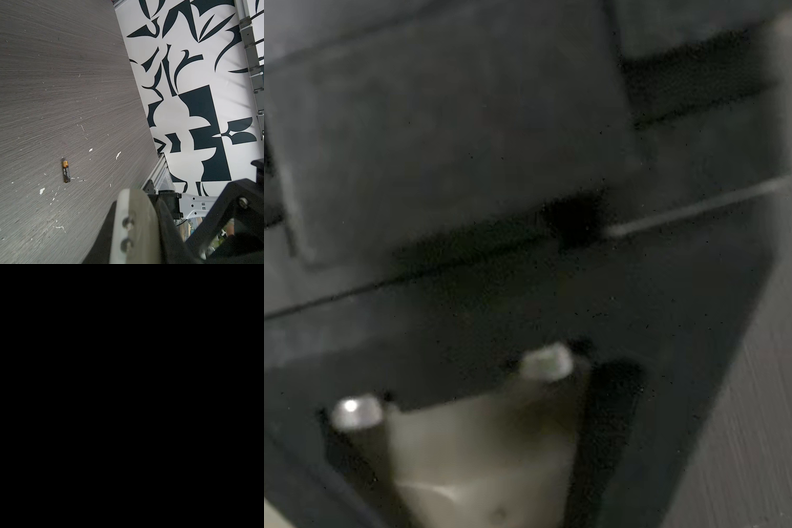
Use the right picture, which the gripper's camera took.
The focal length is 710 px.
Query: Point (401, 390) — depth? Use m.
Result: 0.077
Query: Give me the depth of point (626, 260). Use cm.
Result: 7.8
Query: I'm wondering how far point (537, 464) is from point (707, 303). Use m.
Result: 0.036
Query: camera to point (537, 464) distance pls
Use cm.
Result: 10.6
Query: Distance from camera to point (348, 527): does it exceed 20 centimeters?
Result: No.
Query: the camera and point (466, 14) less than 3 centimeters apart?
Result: No.
